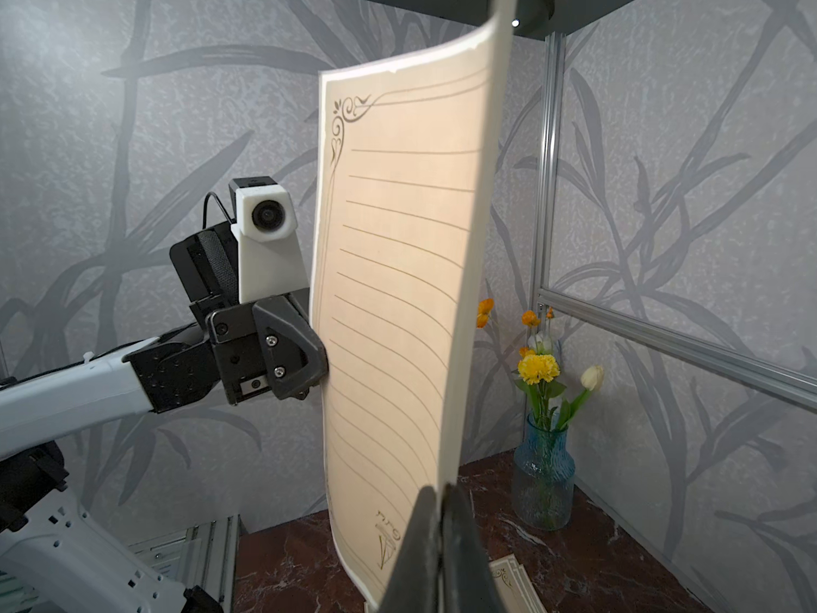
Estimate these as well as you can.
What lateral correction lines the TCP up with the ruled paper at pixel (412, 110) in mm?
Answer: left 11 millimeters
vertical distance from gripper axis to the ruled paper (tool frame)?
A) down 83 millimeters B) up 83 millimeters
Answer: B
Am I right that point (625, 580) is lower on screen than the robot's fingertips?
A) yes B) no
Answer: A
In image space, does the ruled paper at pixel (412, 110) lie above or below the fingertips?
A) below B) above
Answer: B
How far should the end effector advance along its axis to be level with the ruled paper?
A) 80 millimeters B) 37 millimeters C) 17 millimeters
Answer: A
